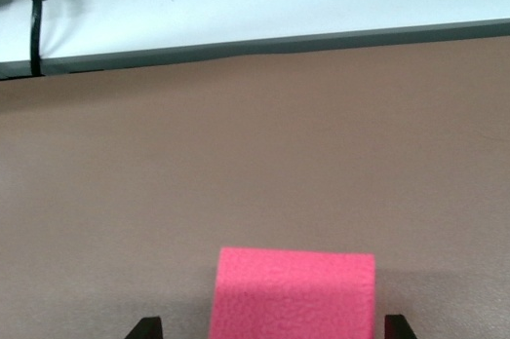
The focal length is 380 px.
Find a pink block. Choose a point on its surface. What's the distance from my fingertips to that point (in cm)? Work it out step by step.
Where the fingertips would meet: at (274, 320), depth ≈ 16.4 cm
Pink block: at (292, 335), depth ≈ 13.0 cm
Forward = object depth - fingertip depth = 13.0 - 16.4 = -3.4 cm
Right of the fingertips ≈ 0.8 cm
Down from the fingertips ≈ -0.7 cm
Straight-line distance = √(forward² + right² + down²) = √((-3.4)² + 0.8² + (-0.7)²) = 3.6 cm
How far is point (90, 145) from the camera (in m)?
0.252
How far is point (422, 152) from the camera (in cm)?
20.9
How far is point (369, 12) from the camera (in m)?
0.261
